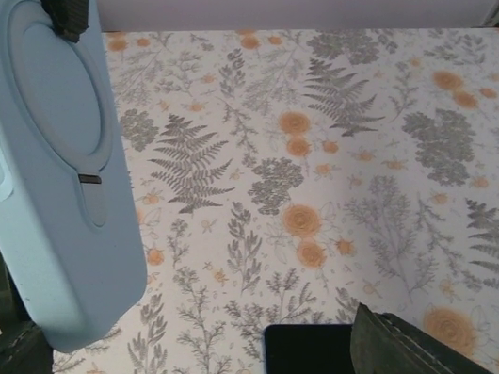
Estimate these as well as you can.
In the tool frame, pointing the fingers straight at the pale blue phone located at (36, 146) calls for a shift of 4.6 cm to the left and 3.8 cm up.
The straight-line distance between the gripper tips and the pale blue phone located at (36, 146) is 6.6 cm.
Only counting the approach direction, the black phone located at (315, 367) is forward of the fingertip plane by 18.6 cm.
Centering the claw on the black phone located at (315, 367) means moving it 9.3 cm to the right and 21.5 cm down.
